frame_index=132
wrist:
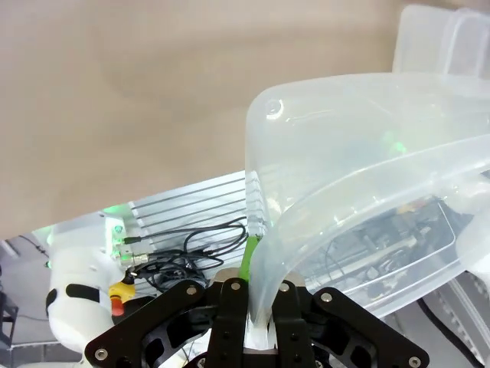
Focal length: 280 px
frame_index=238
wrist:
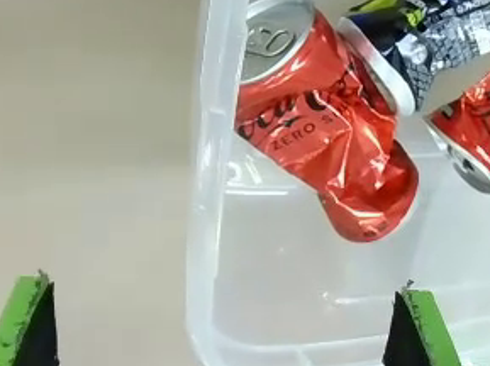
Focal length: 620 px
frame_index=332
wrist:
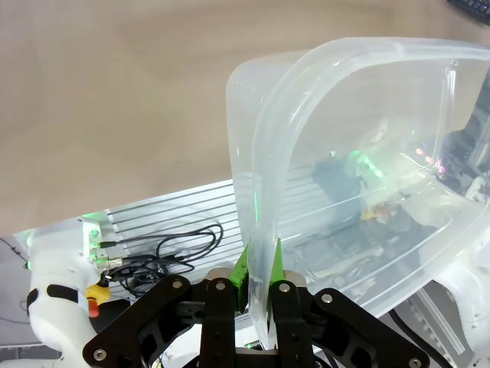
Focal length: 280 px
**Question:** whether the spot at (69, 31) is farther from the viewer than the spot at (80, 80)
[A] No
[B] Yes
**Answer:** A

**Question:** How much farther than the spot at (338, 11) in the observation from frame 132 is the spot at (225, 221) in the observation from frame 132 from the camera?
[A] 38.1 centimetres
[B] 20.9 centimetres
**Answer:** A

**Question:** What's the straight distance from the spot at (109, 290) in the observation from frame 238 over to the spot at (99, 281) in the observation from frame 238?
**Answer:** 1.1 centimetres

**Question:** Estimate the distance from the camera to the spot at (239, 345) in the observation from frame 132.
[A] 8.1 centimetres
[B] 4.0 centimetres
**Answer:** A

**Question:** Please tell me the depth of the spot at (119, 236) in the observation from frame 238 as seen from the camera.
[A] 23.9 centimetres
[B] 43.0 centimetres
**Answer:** B

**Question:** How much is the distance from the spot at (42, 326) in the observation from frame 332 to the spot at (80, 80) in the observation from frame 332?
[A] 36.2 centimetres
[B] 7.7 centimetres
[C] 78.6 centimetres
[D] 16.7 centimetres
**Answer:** A

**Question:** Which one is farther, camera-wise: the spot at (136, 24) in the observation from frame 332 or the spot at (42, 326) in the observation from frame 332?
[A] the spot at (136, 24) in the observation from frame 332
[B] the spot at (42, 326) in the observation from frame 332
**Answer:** B

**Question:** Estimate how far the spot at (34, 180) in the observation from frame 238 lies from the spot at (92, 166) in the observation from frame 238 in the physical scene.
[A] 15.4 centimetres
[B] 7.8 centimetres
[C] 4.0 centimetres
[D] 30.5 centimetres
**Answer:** C

